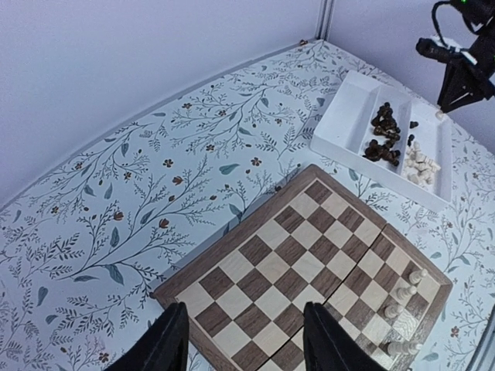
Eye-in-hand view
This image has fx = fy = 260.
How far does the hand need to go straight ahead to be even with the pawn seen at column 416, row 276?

Around 0.131 m.

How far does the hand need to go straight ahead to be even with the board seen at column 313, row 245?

Around 0.187 m.

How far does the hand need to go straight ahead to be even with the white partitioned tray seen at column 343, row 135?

Around 0.387 m.

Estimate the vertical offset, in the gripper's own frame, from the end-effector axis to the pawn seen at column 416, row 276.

Down by 0.137 m.

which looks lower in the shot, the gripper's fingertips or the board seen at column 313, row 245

The gripper's fingertips.

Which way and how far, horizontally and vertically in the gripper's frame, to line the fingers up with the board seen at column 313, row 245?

Right by 0.084 m and down by 0.119 m.

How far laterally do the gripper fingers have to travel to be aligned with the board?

Right by 0.084 m.

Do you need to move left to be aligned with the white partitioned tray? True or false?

False.

